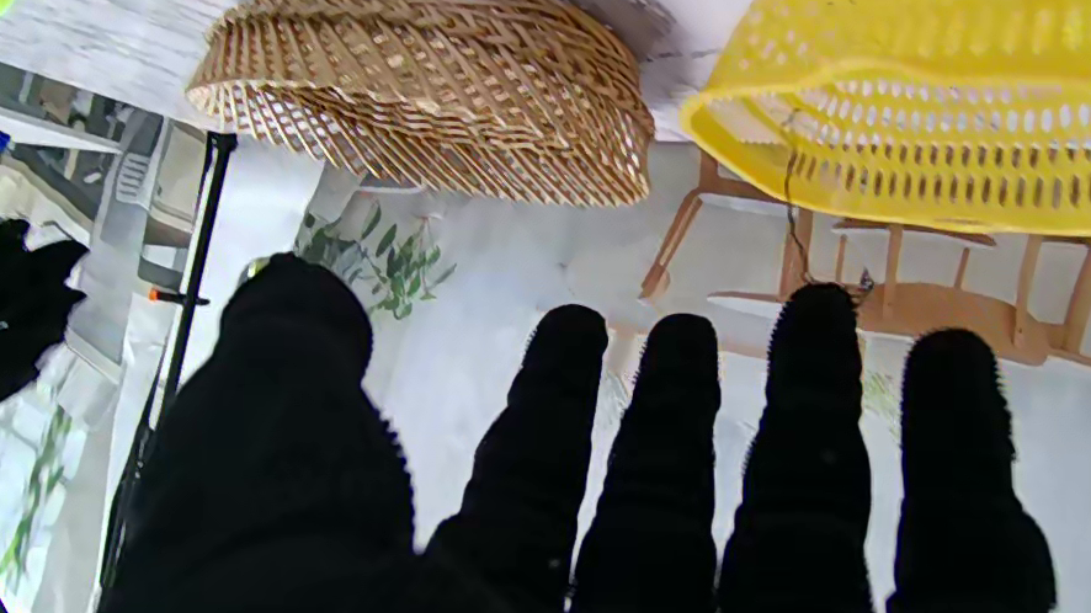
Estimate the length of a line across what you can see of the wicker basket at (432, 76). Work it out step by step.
Actual size ~ 23.3 cm
Edges: (210, 43), (644, 106)
Size in pixels = sqrt((644 - 210)**2 + (106 - 43)**2) = 439 px
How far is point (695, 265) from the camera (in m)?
0.790
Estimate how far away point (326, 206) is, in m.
1.148
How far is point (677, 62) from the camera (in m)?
0.373
